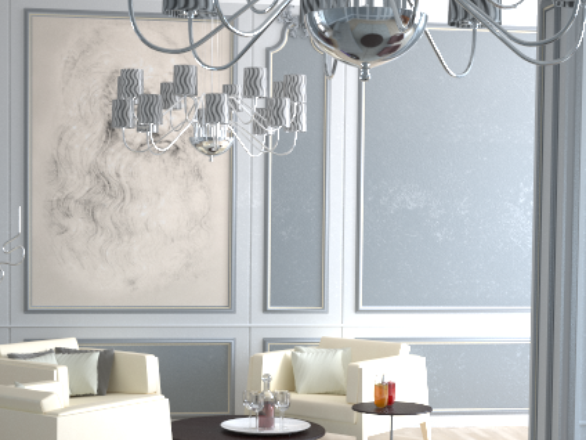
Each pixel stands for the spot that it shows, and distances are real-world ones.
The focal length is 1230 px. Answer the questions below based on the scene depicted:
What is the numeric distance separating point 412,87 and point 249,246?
1.45 meters

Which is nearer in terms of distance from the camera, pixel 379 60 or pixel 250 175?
pixel 379 60

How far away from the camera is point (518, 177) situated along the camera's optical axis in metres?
7.92

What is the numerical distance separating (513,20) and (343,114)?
127 centimetres

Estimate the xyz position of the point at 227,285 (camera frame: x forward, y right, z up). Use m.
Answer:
(7.66, -0.41, -0.41)

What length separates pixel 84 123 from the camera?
753 centimetres

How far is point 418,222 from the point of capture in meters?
7.83

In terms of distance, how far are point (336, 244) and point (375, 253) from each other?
10.1 inches

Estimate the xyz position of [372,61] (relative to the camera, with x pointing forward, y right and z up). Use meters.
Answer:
(2.31, 0.15, 0.30)

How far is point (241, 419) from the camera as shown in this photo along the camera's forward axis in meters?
6.53

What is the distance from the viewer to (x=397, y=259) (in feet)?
25.6

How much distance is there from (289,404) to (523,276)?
2.29 metres

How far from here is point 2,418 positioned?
16.8 ft

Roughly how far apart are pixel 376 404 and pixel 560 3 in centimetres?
401

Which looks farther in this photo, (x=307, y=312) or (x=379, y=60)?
(x=307, y=312)

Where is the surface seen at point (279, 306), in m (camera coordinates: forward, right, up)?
(7.71, -0.08, -0.55)

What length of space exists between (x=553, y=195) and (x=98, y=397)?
3425 mm

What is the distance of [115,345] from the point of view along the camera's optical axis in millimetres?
7562

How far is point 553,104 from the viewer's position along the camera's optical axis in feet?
14.0

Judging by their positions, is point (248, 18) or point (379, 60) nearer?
point (379, 60)

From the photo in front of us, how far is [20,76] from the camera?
7.47m
